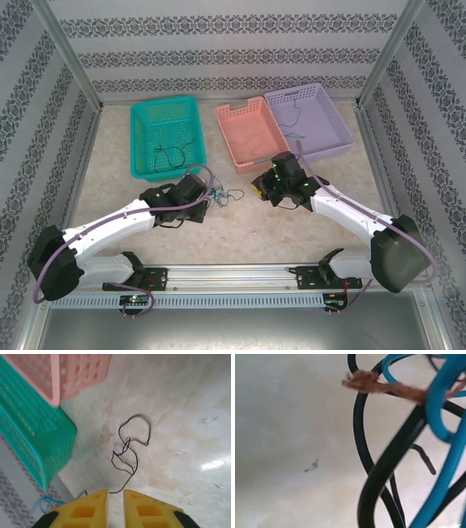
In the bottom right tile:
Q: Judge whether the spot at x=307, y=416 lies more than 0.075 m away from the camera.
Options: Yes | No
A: Yes
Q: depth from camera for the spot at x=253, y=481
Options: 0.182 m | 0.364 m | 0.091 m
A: 0.182 m
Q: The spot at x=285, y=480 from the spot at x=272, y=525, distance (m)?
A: 0.025 m.
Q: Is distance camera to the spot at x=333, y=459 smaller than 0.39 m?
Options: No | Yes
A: Yes
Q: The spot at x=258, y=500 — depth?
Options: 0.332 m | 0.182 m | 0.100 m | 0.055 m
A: 0.182 m
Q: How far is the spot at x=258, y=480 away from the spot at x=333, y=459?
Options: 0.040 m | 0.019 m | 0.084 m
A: 0.040 m
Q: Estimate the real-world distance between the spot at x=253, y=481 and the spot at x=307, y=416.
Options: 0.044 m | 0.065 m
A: 0.044 m
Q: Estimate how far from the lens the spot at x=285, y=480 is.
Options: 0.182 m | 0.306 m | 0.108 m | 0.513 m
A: 0.182 m
